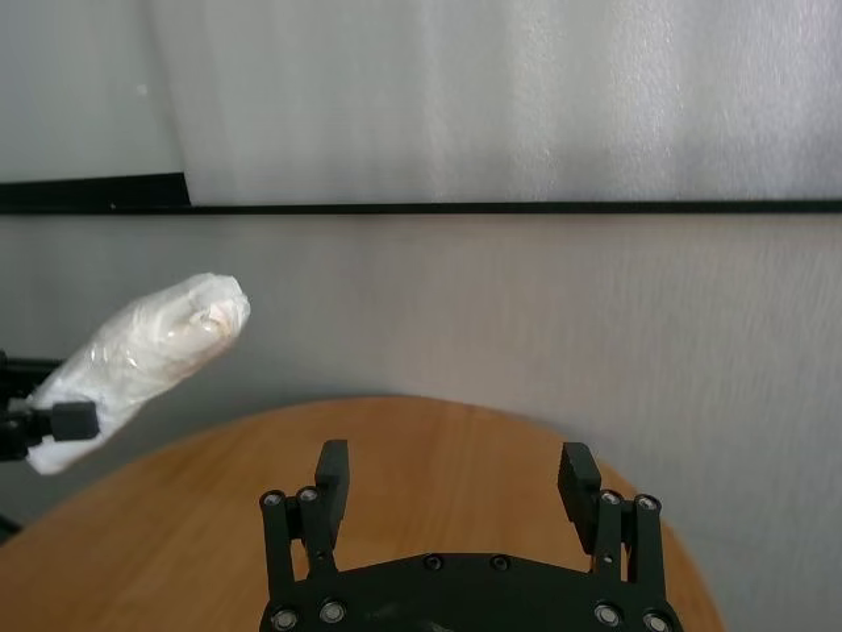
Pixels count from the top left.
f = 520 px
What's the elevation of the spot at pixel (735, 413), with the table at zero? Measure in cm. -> 4.0cm
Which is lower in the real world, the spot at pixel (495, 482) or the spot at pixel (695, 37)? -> the spot at pixel (495, 482)
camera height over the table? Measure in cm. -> 32.2cm
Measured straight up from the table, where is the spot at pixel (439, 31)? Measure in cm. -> 40.7cm
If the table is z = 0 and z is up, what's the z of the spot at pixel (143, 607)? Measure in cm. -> 0.0cm
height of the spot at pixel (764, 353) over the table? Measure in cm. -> 10.5cm
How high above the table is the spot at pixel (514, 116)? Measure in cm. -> 32.6cm
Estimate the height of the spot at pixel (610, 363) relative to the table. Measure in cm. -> 7.7cm
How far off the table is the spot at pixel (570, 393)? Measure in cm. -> 3.5cm
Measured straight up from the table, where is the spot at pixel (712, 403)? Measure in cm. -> 4.7cm
